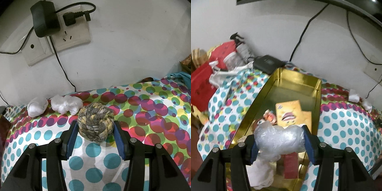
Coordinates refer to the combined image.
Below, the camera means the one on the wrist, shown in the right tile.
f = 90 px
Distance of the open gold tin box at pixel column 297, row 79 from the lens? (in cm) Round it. Depth: 32 centimeters.
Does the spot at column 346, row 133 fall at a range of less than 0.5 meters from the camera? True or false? true
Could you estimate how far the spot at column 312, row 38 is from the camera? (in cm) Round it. 28 centimeters.
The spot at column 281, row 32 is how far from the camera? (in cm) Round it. The camera is 31 centimeters from the spot at column 281, row 32.
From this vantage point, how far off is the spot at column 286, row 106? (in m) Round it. Depth: 0.19 meters.
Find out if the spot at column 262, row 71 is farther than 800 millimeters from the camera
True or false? false
